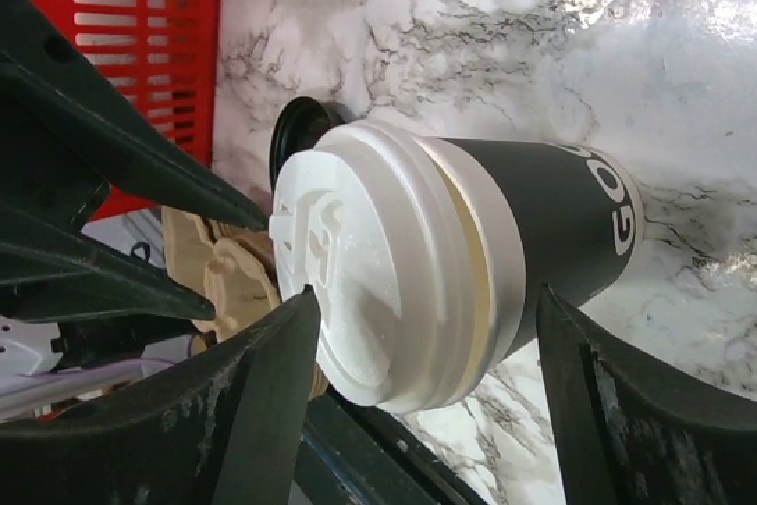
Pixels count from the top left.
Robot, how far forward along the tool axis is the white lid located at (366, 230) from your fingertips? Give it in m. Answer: 0.007
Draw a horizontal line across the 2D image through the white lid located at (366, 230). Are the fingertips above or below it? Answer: below
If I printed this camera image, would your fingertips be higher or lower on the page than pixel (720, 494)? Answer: higher
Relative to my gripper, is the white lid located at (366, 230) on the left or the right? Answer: left
